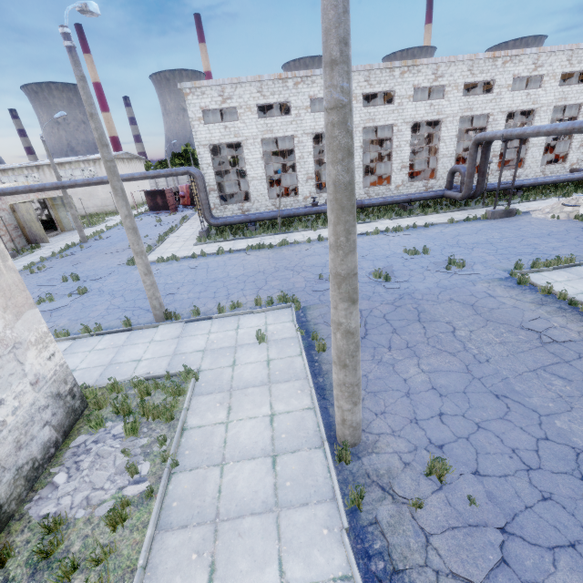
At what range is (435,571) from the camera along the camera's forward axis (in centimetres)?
395

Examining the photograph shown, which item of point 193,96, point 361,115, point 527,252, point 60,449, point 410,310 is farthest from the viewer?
point 361,115

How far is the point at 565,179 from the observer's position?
25078mm

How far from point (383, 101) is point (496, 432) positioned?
29.1m

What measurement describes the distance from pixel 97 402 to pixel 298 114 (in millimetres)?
25588

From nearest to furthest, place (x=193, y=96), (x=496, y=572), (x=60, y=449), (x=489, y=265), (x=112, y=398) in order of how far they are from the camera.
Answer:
(x=496, y=572) < (x=60, y=449) < (x=112, y=398) < (x=489, y=265) < (x=193, y=96)

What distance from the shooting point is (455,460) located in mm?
5273

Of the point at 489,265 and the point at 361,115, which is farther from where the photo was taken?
the point at 361,115

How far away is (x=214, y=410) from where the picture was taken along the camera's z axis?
22.8ft

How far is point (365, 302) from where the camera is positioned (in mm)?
10977

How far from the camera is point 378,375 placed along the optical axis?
7426mm

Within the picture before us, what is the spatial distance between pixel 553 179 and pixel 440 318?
2566 cm

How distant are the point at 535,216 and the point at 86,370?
25522mm

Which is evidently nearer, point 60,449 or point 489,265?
point 60,449

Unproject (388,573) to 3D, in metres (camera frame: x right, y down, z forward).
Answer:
(1.32, 3.85, 3.98)

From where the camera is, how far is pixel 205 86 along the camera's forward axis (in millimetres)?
23141

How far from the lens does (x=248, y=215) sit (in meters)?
24.4

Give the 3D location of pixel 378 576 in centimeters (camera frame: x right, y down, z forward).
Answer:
(118, 387, 396)

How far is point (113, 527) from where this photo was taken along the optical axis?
4.76 m

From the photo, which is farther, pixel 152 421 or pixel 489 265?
pixel 489 265

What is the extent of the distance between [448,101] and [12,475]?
3424 cm

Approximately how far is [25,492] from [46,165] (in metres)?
52.7

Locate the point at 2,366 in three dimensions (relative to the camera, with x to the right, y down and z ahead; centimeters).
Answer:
(-534, 139, 539)
